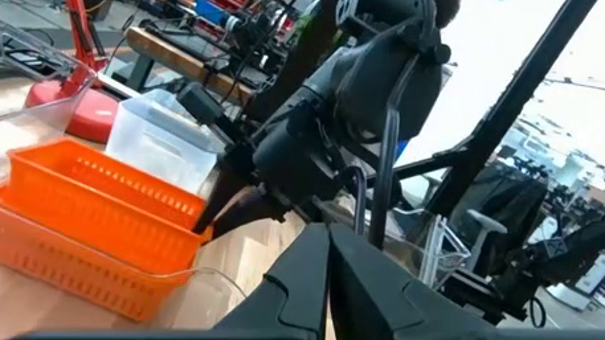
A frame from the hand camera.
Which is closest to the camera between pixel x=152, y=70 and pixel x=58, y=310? Pixel x=58, y=310.
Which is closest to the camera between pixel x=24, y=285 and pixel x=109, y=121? Pixel x=24, y=285.
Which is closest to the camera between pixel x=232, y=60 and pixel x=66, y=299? Pixel x=66, y=299.
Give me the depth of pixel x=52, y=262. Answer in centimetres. 32.0 cm.
